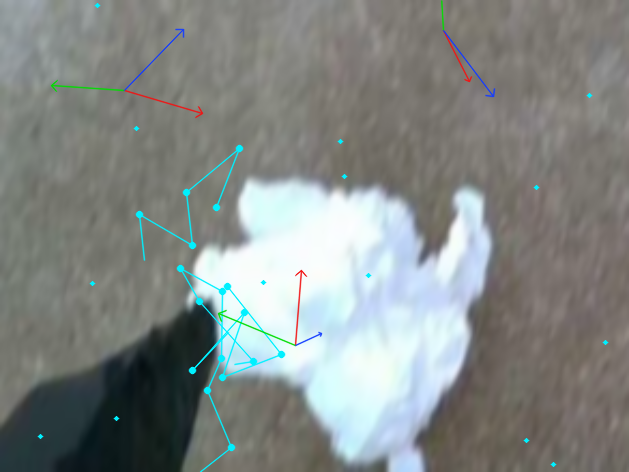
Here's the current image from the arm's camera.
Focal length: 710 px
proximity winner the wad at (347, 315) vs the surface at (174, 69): The wad at (347, 315)
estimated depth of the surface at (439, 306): 7 inches
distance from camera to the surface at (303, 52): 10 inches
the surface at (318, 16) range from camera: 10 inches
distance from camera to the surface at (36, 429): 4 inches
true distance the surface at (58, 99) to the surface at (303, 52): 3 inches
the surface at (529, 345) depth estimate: 8 inches
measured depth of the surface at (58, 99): 11 inches
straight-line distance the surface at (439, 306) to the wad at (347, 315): 1 inch
